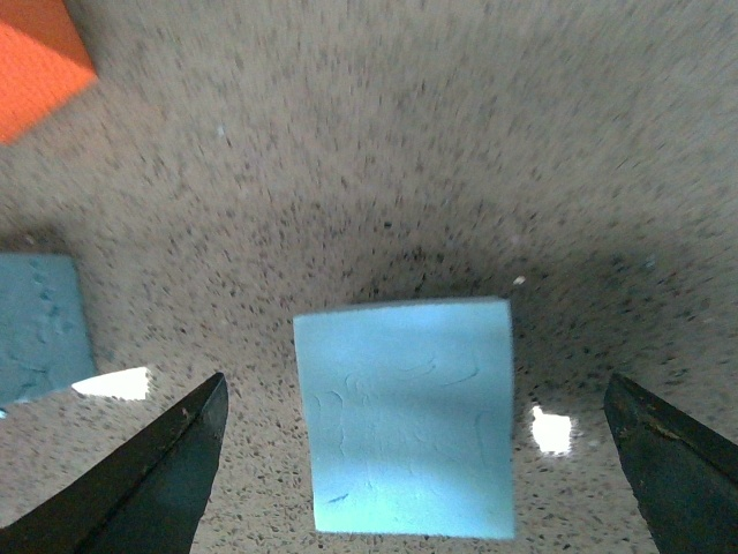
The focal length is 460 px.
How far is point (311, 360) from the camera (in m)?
0.123
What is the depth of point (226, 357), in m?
0.193
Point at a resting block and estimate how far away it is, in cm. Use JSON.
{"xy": [44, 345], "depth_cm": 18.7}
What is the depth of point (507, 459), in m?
0.111
